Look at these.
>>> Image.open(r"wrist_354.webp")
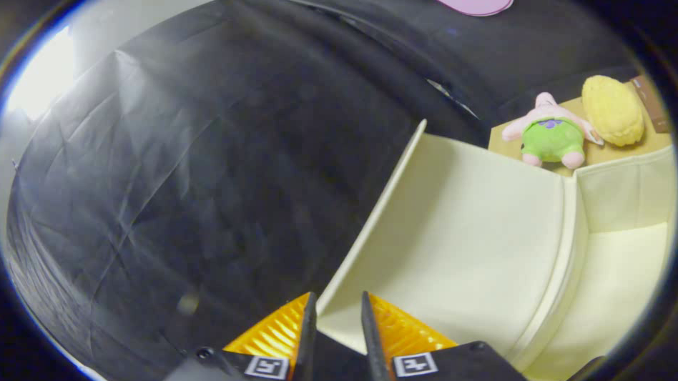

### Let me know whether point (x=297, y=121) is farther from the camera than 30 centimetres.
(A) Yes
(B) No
(A) Yes

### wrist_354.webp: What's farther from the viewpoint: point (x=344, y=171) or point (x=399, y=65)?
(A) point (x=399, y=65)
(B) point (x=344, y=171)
(A) point (x=399, y=65)

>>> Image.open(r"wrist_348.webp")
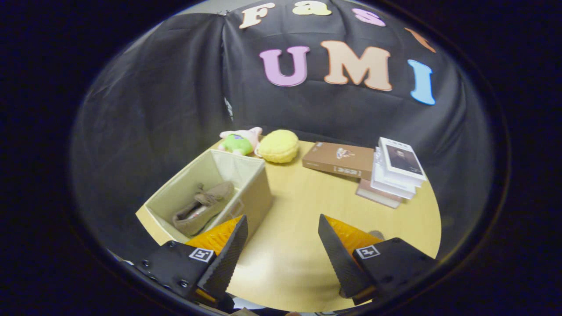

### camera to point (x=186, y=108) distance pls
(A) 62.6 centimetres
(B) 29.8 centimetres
(A) 62.6 centimetres

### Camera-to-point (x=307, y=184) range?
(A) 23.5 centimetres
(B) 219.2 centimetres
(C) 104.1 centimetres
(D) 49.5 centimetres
(D) 49.5 centimetres

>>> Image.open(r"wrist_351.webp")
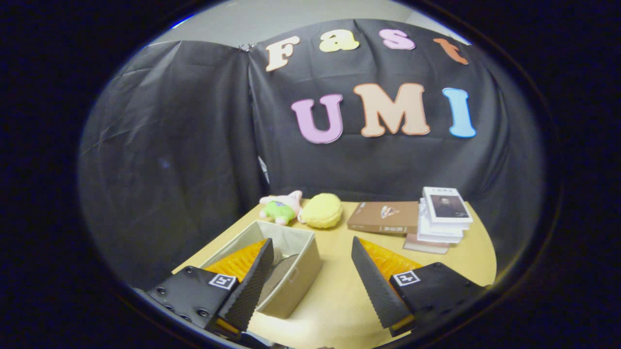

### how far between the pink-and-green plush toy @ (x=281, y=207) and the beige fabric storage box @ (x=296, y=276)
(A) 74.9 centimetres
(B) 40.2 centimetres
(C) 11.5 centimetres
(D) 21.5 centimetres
(B) 40.2 centimetres

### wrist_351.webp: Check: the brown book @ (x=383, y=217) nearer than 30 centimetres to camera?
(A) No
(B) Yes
(A) No

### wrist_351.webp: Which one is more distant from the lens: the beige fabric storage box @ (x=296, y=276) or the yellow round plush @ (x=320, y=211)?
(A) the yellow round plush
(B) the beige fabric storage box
(A) the yellow round plush

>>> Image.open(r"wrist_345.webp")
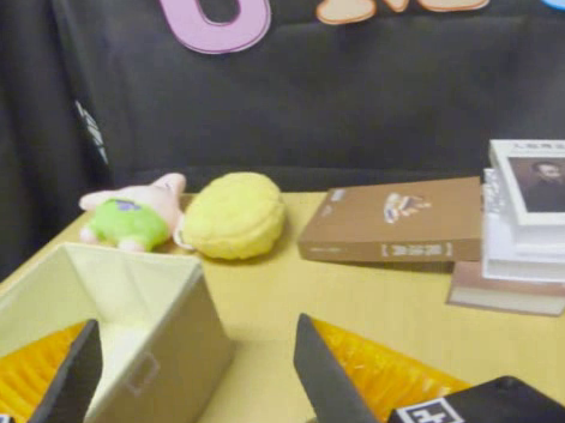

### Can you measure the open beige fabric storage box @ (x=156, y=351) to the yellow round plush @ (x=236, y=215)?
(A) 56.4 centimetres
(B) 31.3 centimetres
(B) 31.3 centimetres

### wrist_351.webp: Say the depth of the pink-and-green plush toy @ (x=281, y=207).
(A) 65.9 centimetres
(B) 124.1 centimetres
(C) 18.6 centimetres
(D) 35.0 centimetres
(A) 65.9 centimetres

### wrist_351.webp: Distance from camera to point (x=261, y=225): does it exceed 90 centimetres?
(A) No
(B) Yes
(A) No

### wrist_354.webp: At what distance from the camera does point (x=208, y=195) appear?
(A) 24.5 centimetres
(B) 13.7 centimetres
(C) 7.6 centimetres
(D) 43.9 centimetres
(D) 43.9 centimetres

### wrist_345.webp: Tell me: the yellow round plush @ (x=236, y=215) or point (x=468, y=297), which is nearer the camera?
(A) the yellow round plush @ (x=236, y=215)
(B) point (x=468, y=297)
(B) point (x=468, y=297)

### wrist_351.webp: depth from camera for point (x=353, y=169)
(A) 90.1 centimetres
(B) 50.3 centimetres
(A) 90.1 centimetres

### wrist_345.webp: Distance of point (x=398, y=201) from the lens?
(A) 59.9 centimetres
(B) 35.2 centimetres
(A) 59.9 centimetres

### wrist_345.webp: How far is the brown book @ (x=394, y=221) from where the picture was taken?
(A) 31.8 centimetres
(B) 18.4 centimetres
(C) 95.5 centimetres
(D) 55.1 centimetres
(D) 55.1 centimetres

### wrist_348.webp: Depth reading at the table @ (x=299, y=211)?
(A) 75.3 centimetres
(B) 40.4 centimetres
(B) 40.4 centimetres

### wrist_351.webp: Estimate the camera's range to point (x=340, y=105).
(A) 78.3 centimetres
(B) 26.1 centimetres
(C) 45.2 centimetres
(A) 78.3 centimetres

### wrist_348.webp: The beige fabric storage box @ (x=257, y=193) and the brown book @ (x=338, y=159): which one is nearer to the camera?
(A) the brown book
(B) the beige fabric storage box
(B) the beige fabric storage box

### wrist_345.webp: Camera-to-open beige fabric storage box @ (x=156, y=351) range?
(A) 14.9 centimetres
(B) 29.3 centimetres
(B) 29.3 centimetres

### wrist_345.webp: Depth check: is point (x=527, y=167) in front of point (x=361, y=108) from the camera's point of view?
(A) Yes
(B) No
(A) Yes

